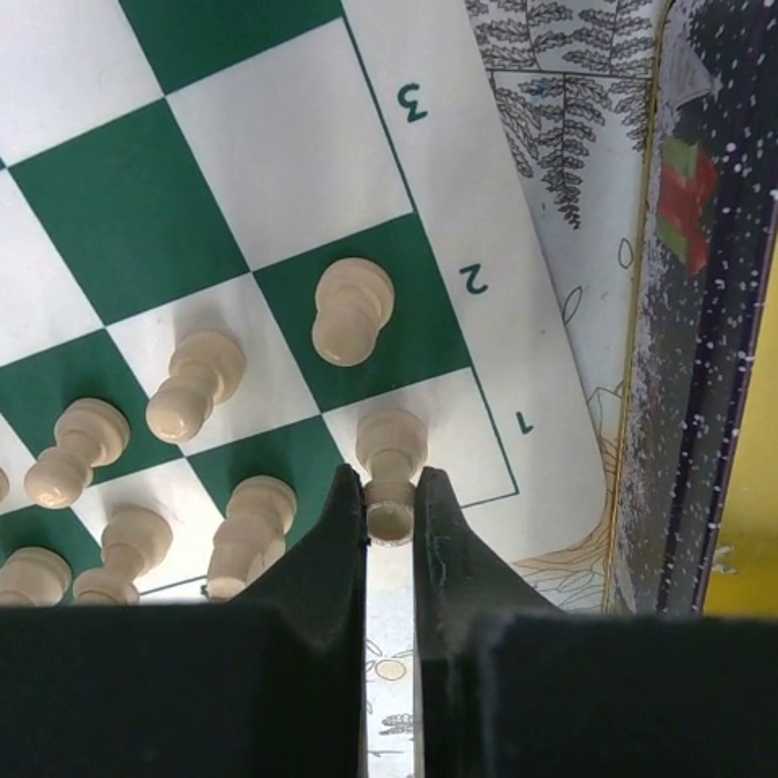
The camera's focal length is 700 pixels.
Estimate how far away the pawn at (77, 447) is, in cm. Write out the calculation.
Real size ≈ 2.7 cm
Edges: (29, 496), (116, 409)
Size in the image = √((116 - 29)² + (496 - 409)²) = 123 px
Depth = focal length × real size / size in the image = 700 × 2.7 / 123 = 15.4 cm
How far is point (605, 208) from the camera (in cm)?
14.0
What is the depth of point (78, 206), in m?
0.143
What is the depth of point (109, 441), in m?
0.162
